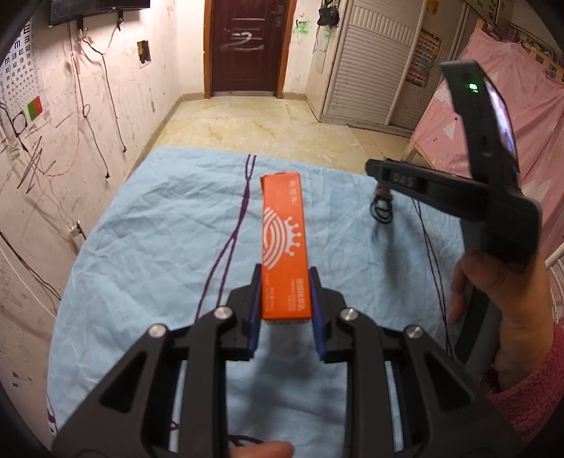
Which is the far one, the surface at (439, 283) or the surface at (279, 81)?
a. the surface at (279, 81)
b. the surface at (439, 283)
a
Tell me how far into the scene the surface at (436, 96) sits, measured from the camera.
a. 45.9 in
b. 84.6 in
a
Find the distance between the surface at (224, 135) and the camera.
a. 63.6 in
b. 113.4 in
a
